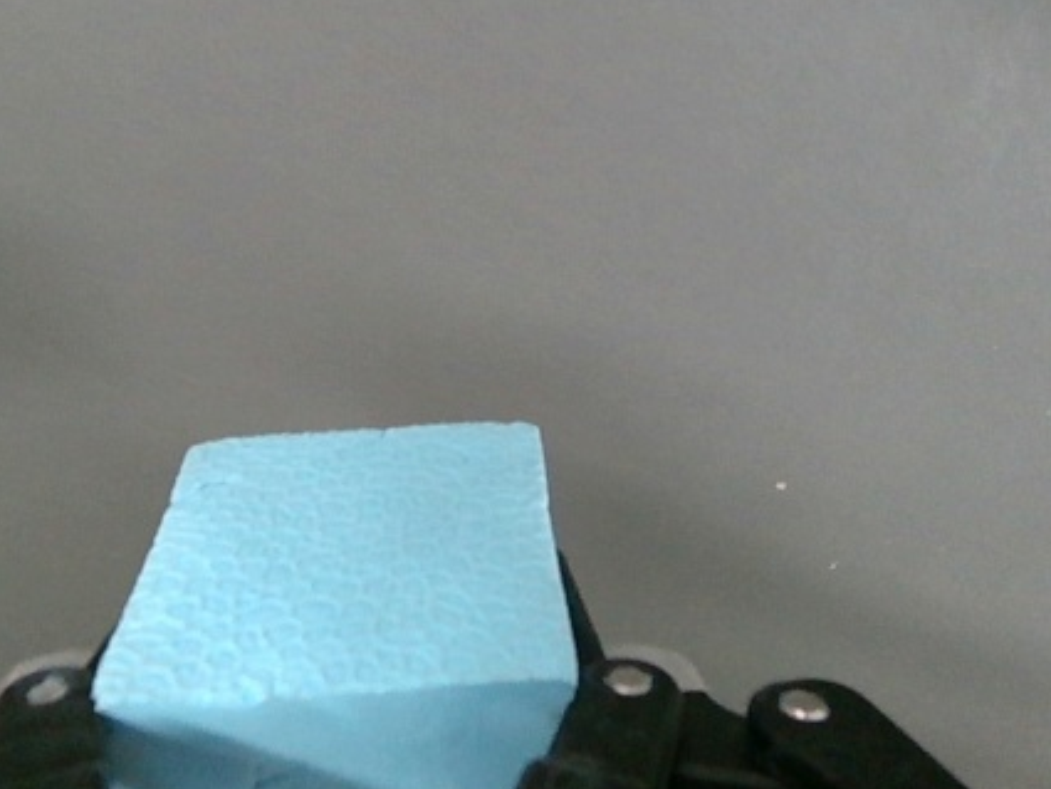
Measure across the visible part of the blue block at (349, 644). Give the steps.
True span ≈ 5.9 cm
Opposite edges: (105, 657), (570, 634)
Span in pixels = √((570 - 105)² + (657 - 634)²) = 466 px
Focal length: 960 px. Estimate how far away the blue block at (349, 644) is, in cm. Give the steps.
Depth = focal length × true span / span in pixels = 960 × 5.9 / 466 = 12.2 cm
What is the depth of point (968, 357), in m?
0.420
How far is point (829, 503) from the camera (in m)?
0.435
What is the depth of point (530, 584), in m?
0.128
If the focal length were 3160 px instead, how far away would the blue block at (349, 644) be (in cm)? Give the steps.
Depth = focal length × true span / span in pixels = 3160 × 5.9 / 466 = 40.0 cm
